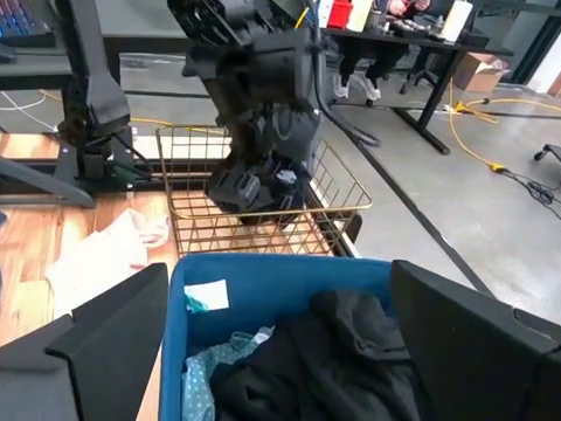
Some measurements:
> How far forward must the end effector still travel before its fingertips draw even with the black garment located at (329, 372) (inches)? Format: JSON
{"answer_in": 6.7}
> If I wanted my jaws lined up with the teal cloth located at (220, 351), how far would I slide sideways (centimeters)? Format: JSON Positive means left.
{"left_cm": 4.3}
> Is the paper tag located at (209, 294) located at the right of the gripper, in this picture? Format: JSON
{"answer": false}
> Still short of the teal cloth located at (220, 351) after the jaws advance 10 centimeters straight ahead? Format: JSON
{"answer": true}
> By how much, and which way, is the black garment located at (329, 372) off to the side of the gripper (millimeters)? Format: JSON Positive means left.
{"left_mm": -61}
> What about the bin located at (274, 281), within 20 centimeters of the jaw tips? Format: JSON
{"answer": false}
